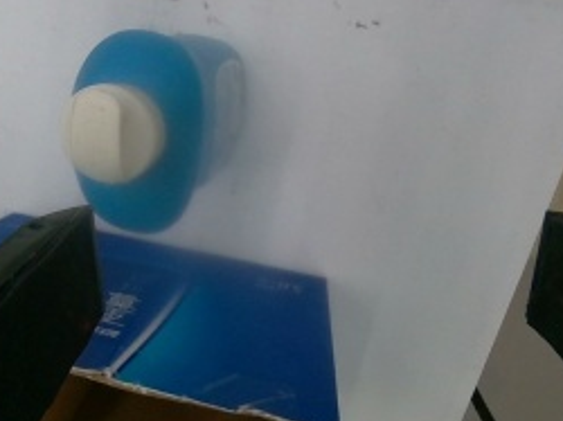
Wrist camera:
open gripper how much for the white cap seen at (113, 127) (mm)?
My estimate is 32 mm.
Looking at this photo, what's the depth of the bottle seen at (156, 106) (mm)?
The camera is 170 mm from the bottle seen at (156, 106).
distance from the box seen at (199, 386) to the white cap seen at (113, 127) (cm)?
I get 13.3 cm.
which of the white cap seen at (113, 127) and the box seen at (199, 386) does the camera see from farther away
The box sits farther back.
